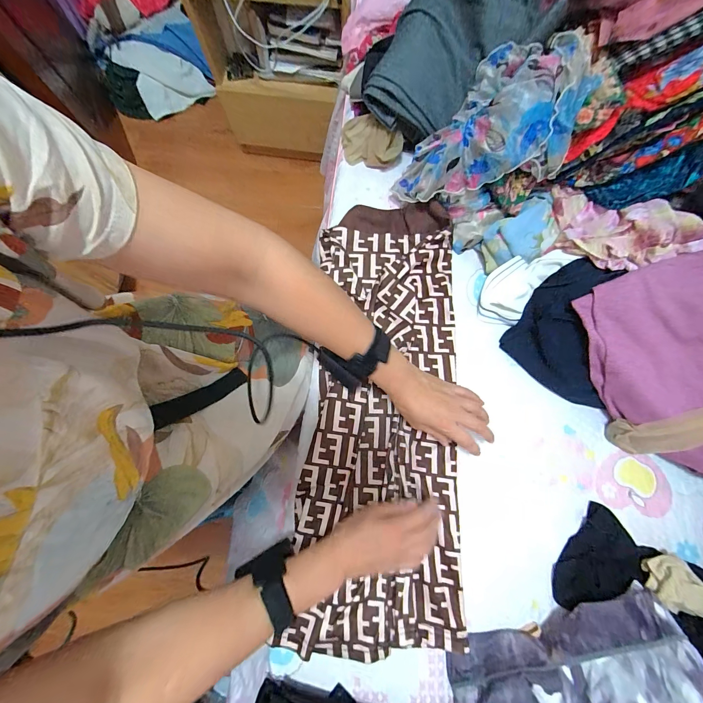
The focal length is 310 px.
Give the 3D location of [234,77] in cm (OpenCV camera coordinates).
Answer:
(-36.6, -85.4, 98.1)

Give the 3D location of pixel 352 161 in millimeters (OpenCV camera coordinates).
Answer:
(2, -361, 598)

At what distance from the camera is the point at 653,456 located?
0.475 meters

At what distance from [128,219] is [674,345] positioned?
61.6 cm

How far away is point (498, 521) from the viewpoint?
46.1 cm

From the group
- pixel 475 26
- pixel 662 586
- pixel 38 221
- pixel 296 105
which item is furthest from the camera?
pixel 296 105

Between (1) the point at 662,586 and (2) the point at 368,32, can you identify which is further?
(2) the point at 368,32

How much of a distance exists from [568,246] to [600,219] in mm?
72

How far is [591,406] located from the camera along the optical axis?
491 mm

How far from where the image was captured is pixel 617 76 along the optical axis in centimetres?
41.0

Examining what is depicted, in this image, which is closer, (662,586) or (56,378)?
(56,378)

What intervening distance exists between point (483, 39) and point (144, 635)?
2.916 feet

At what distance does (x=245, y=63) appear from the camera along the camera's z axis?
94.5 cm

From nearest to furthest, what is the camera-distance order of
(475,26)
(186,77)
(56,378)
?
1. (56,378)
2. (475,26)
3. (186,77)

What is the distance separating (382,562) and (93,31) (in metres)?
2.005

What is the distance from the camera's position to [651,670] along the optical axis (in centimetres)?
35.1

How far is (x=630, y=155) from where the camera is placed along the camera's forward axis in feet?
1.463

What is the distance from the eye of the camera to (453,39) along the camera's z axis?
52.1 cm

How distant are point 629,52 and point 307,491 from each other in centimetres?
70.9

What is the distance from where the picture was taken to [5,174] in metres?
0.157

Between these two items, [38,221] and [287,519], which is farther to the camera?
[287,519]

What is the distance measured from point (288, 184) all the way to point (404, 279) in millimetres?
1052

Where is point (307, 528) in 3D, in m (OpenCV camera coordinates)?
(-0.059, 0.240, 0.427)
